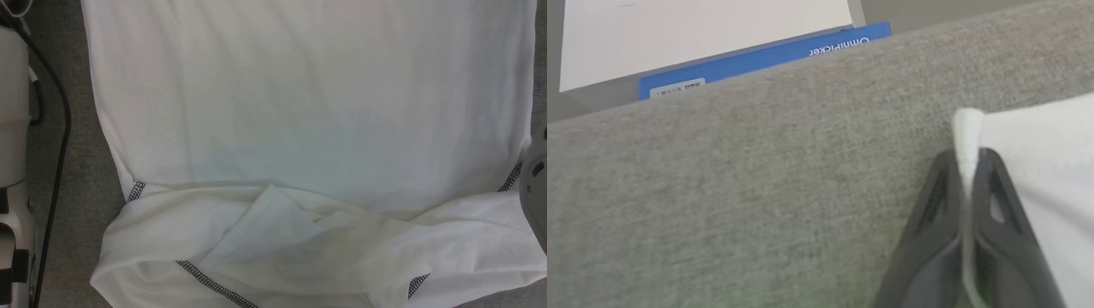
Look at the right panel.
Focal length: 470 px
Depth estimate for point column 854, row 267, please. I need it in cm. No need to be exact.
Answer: That's 9 cm.
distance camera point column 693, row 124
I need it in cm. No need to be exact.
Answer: Looks like 12 cm.
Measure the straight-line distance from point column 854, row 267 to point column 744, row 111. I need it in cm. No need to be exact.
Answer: It comes to 5 cm.
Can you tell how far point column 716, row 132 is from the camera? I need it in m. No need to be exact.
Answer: It's 0.12 m away.
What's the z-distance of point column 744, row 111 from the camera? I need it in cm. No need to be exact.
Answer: Looks like 12 cm.
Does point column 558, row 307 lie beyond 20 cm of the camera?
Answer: No
